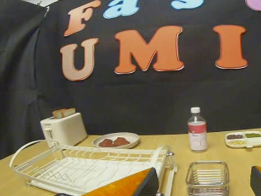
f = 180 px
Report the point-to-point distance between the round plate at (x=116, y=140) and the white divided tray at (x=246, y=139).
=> about 51.6 cm
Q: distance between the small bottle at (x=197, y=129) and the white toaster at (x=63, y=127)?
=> about 52.6 cm
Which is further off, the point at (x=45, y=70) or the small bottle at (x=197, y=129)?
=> the point at (x=45, y=70)
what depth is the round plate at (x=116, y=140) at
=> about 75.7 cm
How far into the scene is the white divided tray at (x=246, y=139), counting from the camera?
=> about 54.3 cm
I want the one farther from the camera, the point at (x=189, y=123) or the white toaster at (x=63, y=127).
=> the white toaster at (x=63, y=127)
